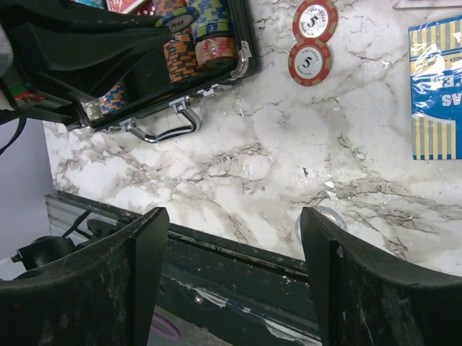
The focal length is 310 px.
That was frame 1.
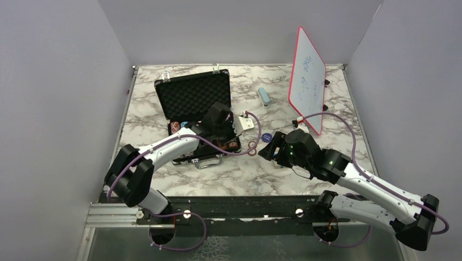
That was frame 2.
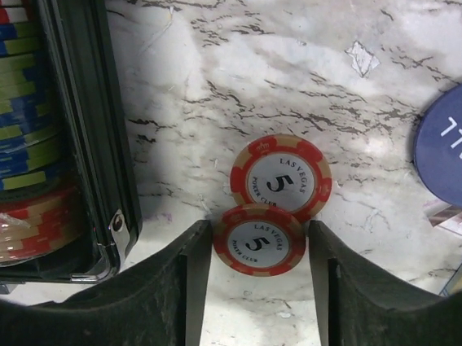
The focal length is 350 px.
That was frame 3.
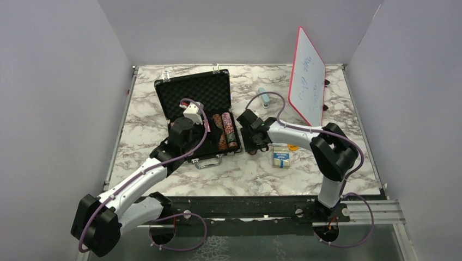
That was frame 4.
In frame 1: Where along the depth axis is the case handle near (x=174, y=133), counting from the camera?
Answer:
The range from the camera to the case handle near (x=174, y=133) is 39.0 centimetres.
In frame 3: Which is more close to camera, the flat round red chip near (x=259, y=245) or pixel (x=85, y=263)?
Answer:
Between the flat round red chip near (x=259, y=245) and pixel (x=85, y=263), the one that comes first in depth is pixel (x=85, y=263).
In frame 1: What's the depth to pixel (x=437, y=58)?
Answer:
The distance from the camera to pixel (x=437, y=58) comes out to 19.4 centimetres.
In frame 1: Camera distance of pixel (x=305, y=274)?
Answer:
The depth of pixel (x=305, y=274) is 31.8 centimetres.
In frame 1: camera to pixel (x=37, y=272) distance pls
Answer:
Pixel (x=37, y=272) appears at a camera distance of 8.0 centimetres.
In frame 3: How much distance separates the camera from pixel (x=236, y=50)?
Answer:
The camera depth at pixel (x=236, y=50) is 12.1 centimetres.
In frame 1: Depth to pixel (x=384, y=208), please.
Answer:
The camera is separated from pixel (x=384, y=208) by 25.3 centimetres.
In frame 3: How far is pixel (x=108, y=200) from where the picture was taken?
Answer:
The depth of pixel (x=108, y=200) is 11.7 centimetres.
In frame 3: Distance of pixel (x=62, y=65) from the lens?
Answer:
Seen from the camera, pixel (x=62, y=65) lies at a depth of 9.5 centimetres.
